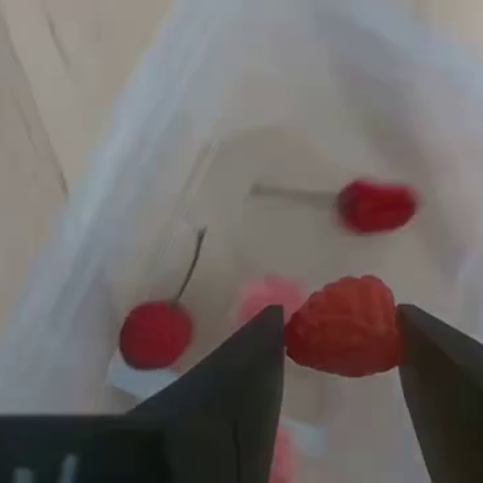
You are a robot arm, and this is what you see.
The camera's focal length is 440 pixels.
> So how far away from us is the small red raspberry at x=344, y=324 in this picture?
approx. 9.5 cm
